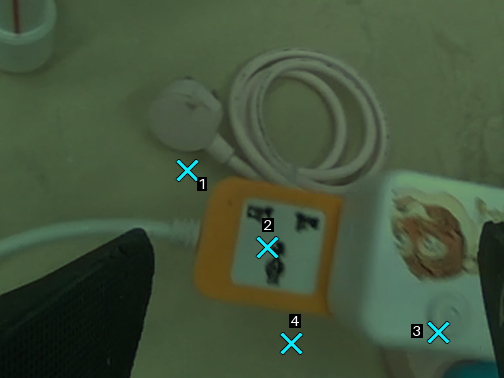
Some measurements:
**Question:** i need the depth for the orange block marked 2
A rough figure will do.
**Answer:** Around 25 centimeters.

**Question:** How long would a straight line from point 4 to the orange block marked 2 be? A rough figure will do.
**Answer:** About 13 centimeters.

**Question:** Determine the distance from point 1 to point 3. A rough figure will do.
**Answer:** ~20 centimeters

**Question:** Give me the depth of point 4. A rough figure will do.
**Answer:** It's roughly 36 centimeters from the lens.

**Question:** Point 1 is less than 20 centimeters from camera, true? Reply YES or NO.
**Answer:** NO

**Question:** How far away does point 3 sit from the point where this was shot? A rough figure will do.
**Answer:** It's 20 centimeters away.

